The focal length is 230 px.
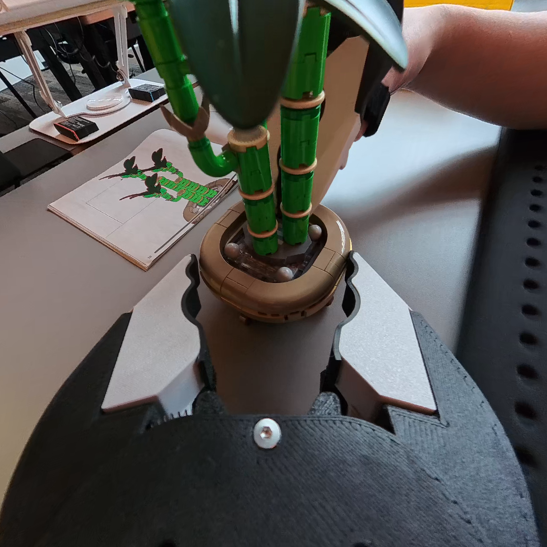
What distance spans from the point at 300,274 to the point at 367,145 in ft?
0.81

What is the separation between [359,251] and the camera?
20.8 cm

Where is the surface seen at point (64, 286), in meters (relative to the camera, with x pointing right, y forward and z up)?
(-0.188, 0.208, -0.012)

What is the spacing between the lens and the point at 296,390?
0.15m

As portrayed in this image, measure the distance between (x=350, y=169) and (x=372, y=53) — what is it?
15.2 cm

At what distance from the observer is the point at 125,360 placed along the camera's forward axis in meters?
0.07

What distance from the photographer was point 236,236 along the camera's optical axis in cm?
16.4

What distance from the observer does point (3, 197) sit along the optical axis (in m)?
0.29

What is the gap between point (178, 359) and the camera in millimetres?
71

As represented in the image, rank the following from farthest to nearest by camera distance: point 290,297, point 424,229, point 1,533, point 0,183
point 0,183
point 424,229
point 290,297
point 1,533

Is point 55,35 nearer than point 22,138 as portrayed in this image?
No

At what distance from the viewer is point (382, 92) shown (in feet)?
0.49

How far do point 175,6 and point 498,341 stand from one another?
0.661 ft

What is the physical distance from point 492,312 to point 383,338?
0.13m

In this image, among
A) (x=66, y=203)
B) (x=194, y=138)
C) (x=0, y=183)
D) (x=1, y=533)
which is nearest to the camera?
(x=1, y=533)

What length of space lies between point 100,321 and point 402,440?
21.7 centimetres

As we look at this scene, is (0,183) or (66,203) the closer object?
(66,203)

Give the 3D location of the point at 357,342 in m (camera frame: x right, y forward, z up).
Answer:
(0.027, 0.075, -0.023)

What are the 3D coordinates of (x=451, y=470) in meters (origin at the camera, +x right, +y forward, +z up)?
(0.037, 0.048, -0.041)

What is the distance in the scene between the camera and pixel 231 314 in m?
0.18

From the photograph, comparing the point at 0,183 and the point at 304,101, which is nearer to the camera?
the point at 304,101

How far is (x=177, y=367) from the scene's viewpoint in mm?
68

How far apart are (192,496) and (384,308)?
0.08 meters
